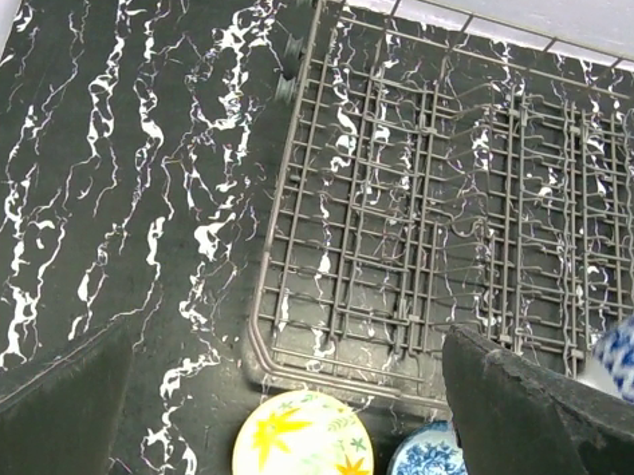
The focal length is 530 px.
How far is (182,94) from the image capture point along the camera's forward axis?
596mm

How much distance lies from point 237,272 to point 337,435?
0.188 m

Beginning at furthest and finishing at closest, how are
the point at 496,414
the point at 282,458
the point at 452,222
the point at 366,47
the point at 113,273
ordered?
the point at 366,47
the point at 452,222
the point at 113,273
the point at 282,458
the point at 496,414

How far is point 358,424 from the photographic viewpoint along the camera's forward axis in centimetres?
45.8

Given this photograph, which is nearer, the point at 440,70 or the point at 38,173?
the point at 38,173

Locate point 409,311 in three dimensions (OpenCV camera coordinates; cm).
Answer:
(9.8, 7.9, 56.2)

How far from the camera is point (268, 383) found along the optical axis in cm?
50.7

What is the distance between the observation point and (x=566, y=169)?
665mm

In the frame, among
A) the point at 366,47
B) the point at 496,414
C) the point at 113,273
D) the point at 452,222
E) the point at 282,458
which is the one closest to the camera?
the point at 496,414

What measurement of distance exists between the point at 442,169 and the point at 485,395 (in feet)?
1.779

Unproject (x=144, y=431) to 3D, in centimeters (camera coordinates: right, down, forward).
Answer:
(-16.0, 18.0, 46.9)

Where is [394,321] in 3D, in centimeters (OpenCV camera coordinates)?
(8.1, 8.8, 54.9)

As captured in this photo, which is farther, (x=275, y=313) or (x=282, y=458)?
(x=275, y=313)

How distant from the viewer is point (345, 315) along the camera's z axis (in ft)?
1.785

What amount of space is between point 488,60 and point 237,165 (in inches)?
14.38

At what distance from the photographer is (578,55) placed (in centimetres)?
73.7

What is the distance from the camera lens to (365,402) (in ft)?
1.705

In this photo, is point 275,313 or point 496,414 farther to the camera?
point 275,313

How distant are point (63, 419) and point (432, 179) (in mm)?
563

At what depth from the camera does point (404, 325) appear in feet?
1.811

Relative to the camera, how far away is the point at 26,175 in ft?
1.731

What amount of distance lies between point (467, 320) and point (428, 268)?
0.078m

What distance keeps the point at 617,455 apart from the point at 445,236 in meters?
0.544
